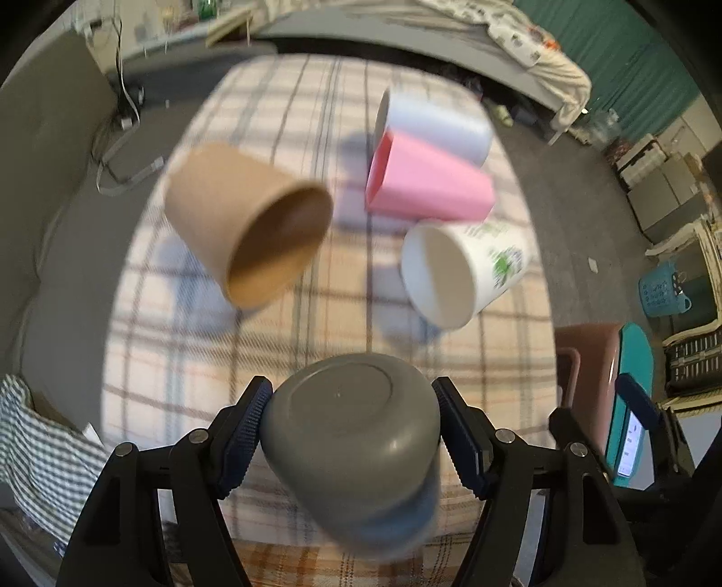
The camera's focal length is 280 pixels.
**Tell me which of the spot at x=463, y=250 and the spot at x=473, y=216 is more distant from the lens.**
Probably the spot at x=473, y=216.

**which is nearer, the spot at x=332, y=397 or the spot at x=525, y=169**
The spot at x=332, y=397, by the look of it.

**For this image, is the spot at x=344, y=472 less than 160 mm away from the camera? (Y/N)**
Y

